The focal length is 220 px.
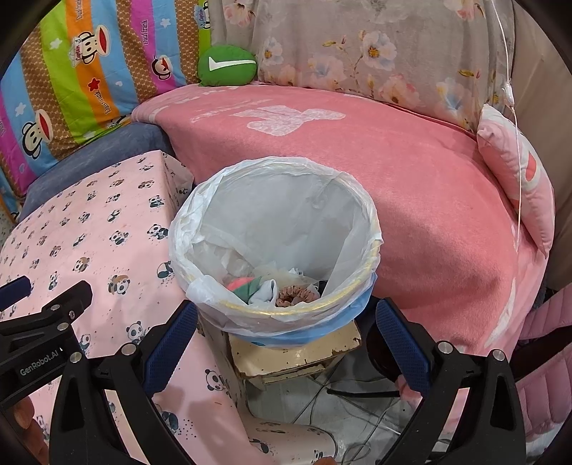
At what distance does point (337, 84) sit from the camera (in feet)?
2.669

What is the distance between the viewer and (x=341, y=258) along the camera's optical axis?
292 mm

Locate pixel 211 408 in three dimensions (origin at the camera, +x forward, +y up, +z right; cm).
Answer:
(13.3, -13.5, -6.1)

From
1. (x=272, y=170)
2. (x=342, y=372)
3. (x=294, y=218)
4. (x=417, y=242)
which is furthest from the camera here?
(x=342, y=372)

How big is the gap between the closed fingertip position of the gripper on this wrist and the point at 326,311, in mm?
72

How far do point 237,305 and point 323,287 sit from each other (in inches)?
10.16

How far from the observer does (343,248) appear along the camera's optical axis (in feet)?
0.950

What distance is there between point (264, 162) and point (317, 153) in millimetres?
92

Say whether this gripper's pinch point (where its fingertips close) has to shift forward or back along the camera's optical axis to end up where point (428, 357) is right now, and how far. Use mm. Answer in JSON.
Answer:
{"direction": "back", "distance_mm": 68}

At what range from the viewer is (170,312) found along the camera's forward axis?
0.188m

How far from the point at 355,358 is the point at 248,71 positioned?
156.2cm

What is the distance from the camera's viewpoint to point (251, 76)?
1014 millimetres

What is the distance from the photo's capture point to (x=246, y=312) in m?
0.182

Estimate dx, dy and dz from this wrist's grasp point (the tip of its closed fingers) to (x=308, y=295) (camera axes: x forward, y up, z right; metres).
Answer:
(0.252, -0.060, 0.036)

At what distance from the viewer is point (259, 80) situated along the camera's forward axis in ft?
3.463

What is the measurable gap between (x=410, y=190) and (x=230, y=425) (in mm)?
357

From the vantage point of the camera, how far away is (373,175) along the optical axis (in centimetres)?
31.0

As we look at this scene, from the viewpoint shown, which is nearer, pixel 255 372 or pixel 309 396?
pixel 255 372

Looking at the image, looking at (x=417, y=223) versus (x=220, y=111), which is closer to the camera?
(x=417, y=223)

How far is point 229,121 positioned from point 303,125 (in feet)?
0.577

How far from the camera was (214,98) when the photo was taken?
0.704 m

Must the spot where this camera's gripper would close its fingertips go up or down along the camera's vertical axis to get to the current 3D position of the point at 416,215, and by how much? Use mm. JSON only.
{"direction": "up", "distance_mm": 71}

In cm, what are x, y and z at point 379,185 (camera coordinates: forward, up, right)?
(29.3, 7.9, 13.2)

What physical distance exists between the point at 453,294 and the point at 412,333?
0.258 metres

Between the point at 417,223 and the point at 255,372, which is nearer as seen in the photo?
the point at 417,223

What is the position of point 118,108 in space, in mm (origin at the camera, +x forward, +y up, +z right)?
(719, 669, -853)

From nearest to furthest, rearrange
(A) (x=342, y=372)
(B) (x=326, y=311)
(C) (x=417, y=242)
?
(B) (x=326, y=311) < (C) (x=417, y=242) < (A) (x=342, y=372)
